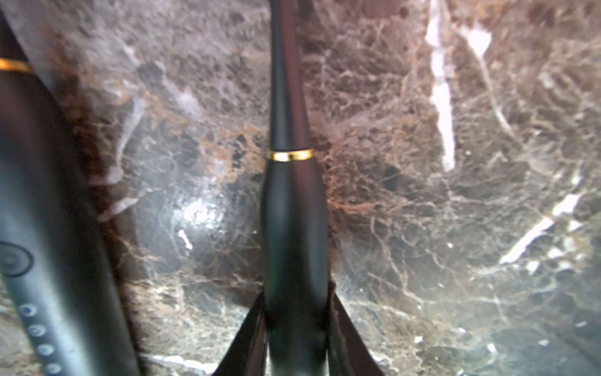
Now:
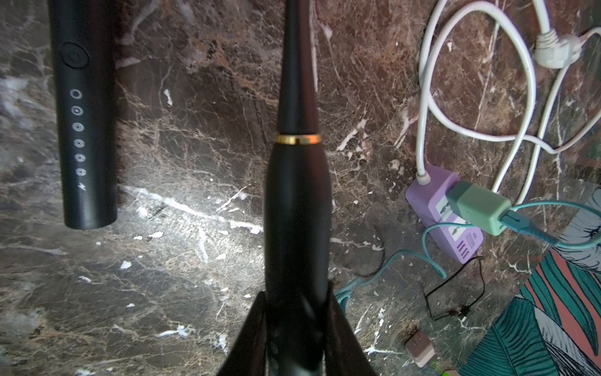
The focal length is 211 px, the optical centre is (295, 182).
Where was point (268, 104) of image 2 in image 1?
[350, 214]
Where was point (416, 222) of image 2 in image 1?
out of view
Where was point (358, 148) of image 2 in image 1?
[552, 251]
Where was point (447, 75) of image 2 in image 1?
out of view
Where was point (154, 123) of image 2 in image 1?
[173, 278]
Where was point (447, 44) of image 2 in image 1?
out of view
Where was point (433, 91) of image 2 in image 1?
out of view
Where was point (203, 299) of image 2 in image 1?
out of view
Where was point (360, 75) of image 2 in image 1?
[566, 108]
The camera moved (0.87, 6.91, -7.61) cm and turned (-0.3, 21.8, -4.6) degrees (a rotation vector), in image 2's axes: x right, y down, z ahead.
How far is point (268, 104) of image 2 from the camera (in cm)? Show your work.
Match in image 1: (350, 214)
Lens distortion: small
Without the rotation = (350, 214) rotated by (0.3, -21.8, 4.6) degrees = (266, 213)
Shift in y = 213 - 104 = 109 px
Pixels from centre = 213 - 182 = 31 px
Depth = (focal length * move down - pixels from centre * move ahead) / shift = (211 * 6.91 - 31 * (-7.61)) / 109 = (1458.01 - (-235.91)) / 109 = 1693.92 / 109 = 15.5 cm
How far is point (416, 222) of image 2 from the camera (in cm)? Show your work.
Match in image 1: out of view, so can't triangulate
Depth by eye ~ 28.5 cm
